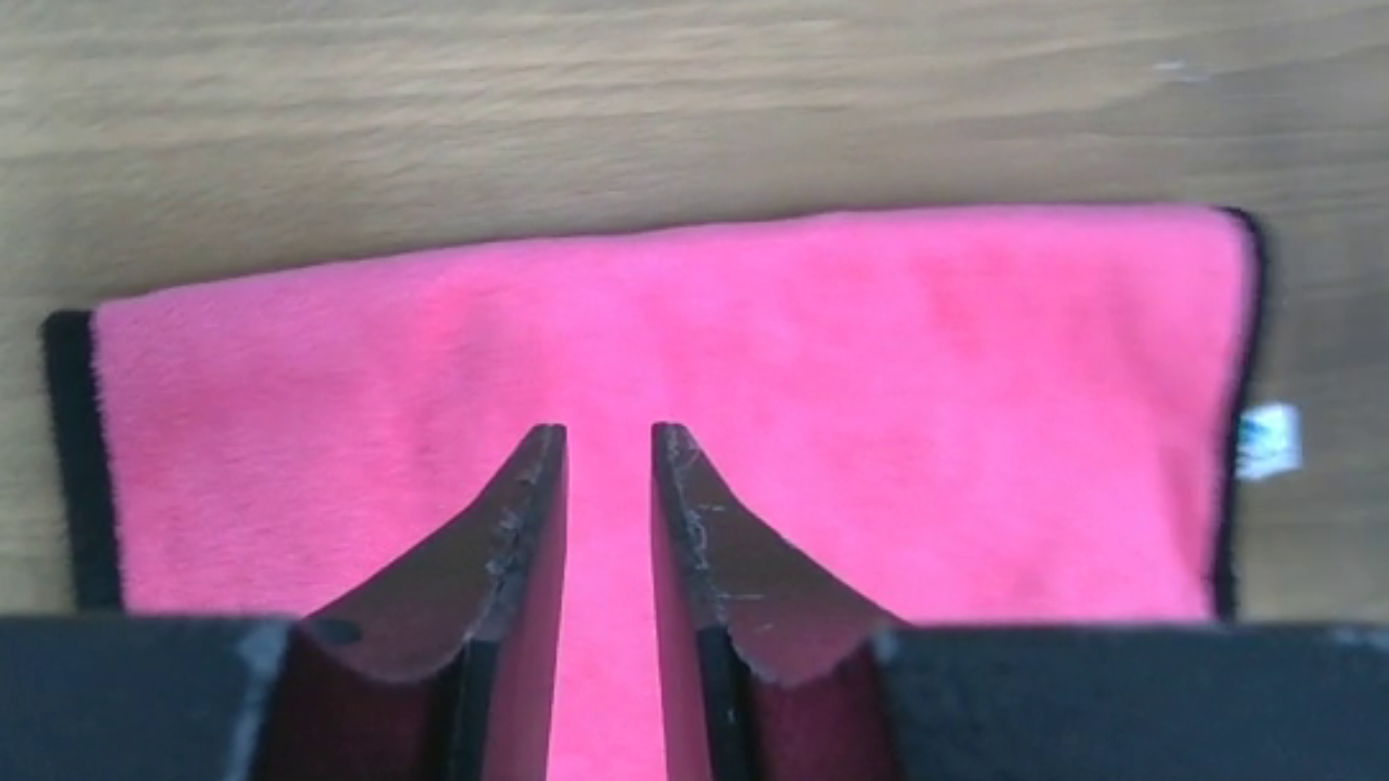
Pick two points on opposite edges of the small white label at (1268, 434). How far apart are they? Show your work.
Real span ≈ 2.3 cm
Edge pixels: (1268, 404), (1268, 478)
Span in pixels = 478 − 404 = 74 px
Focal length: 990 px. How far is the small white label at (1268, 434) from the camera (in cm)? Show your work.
Distance from the camera = focal length × real span ÷ span in pixels = 990 × 2.3 ÷ 74 = 30.8 cm
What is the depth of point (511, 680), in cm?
7.3
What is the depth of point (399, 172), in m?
0.225
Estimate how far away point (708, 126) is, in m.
0.248
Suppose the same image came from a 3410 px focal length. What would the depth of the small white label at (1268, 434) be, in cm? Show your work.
Distance from the camera = focal length × real span ÷ span in pixels = 3410 × 2.3 ÷ 74 = 106.0 cm
